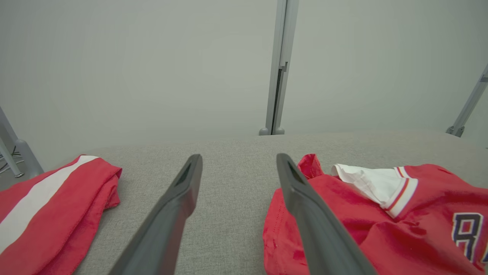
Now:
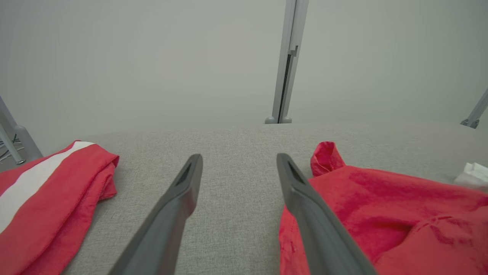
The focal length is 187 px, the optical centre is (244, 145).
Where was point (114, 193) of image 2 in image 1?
[118, 202]
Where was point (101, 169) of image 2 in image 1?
[107, 181]
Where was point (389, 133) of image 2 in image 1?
[372, 142]
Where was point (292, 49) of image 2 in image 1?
[283, 64]
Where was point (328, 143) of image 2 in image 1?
[311, 155]
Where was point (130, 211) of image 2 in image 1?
[132, 218]
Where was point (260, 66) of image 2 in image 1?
[252, 81]
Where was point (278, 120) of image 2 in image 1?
[271, 131]
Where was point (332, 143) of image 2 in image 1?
[314, 155]
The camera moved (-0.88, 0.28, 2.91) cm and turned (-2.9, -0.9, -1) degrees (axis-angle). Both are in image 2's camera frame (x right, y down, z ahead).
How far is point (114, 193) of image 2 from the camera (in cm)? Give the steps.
Same point in image 1: (118, 202)
Lens distortion: small
With the camera's turn undone = (118, 202) rotated by (2.9, 0.9, 1) degrees = (123, 189)
Shift in x = 123 - 114 = 9 px, too small to triangulate
Depth ≈ 22.9 cm
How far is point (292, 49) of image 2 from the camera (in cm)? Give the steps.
Same point in image 1: (283, 64)
Lens distortion: small
With the camera's turn undone = (283, 64) rotated by (2.9, 0.9, 1) degrees = (289, 53)
Shift in y = 53 - 49 = 4 px, too small to triangulate
Depth ≈ 64.8 cm
